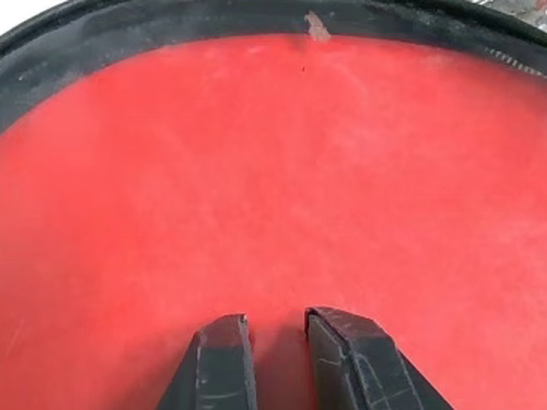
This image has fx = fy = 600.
Query: Say the depth of the spot at pixel (473,202). Use m. Just the number.
Result: 0.125
Query: In the actual world, the spot at pixel (168,94) is how far from the spot at pixel (526,50) in m? Just the number.
Result: 0.083
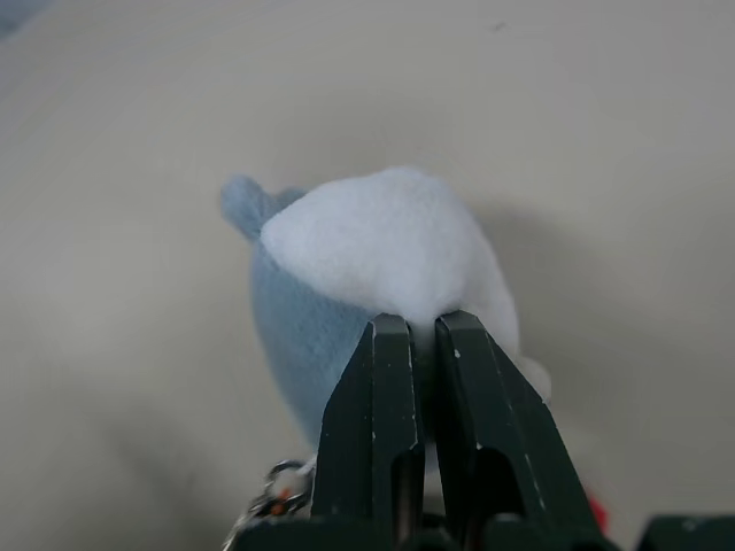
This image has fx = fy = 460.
Query: Say the depth of the spot at pixel (342,203). Use m. Just the number.
Result: 0.105
Query: In the actual world, the spot at pixel (303,241) is how far from the spot at pixel (342,203) in m? Just the number.
Result: 0.013
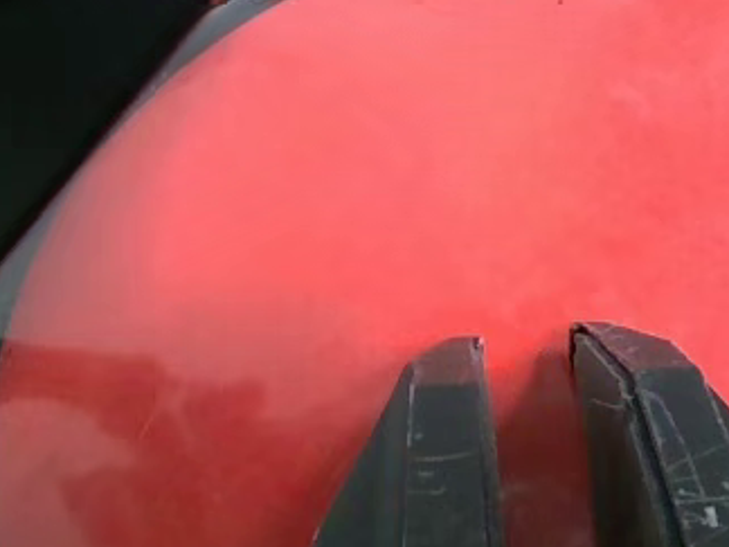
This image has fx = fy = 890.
Query: Say the depth of the spot at pixel (122,381). Use m. Just the number.
Result: 0.112
Query: In the actual world, the spot at pixel (122,381) is how far from the spot at pixel (615,325) in m? Just the number.
Result: 0.061
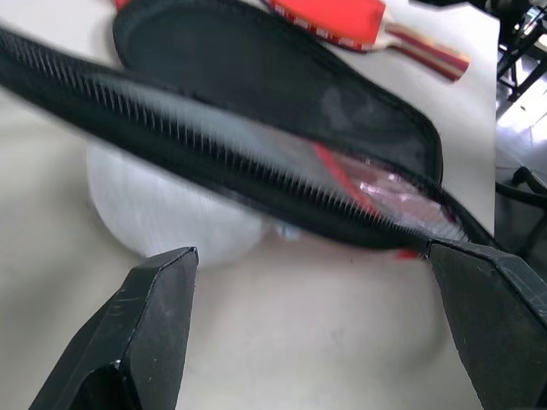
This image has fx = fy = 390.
Query: Say the depth of the spot at pixel (275,22). Use m. Just the number.
Result: 0.347
Query: In the actual world, the spot at pixel (335,381) is how far from the spot at pixel (375,314) in m? Just the number.
Result: 0.046
